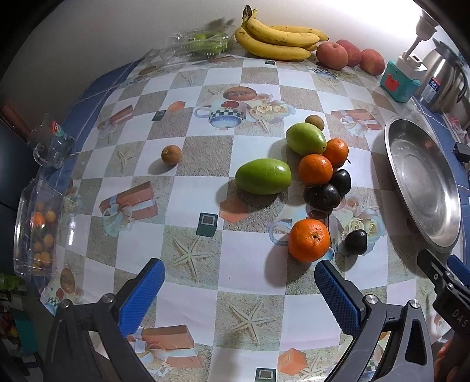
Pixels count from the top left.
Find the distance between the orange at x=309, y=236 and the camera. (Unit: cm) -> 14.5 centimetres
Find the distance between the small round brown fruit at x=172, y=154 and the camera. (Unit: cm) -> 19.8 centimetres
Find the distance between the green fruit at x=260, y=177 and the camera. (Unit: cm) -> 16.9 centimetres
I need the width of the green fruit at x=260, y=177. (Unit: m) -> 0.036 metres
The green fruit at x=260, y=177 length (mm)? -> 56 millimetres
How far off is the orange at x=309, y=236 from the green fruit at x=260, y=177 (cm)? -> 7.1 centimetres
